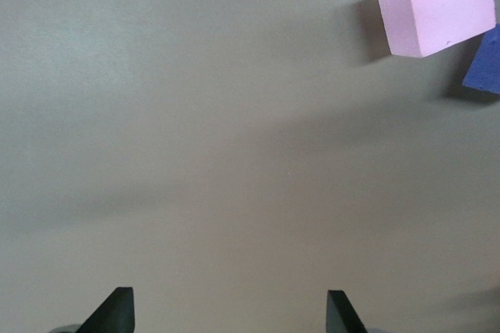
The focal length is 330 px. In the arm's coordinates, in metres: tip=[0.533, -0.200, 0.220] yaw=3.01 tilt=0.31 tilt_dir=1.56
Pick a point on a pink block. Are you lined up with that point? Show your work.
Pink block: at (431, 13)
Spot straight below the gripper: (233, 161)
Gap right in the picture ≈ 0.169 m
Gap up in the picture ≈ 0.144 m
Picture right, in the arm's axes = (cos(yaw), sin(yaw)) = (cos(3.01), sin(3.01)) = (-0.991, 0.131)
Picture up, in the arm's axes = (-sin(yaw), cos(yaw)) = (-0.131, -0.991)
Move = gap right × picture right + gap up × picture up = 0.169 × (-0.991, 0.131) + 0.144 × (-0.131, -0.991) = (-0.186, -0.121) m
New position = tip + move = (0.533, -0.200) + (-0.186, -0.121) = (0.347, -0.321) m
Distance to move = √((-0.186)² + (-0.121)²) = 0.222 m
Lined up (within 0.02 m)? 0.222 ≥ 0.02, so no
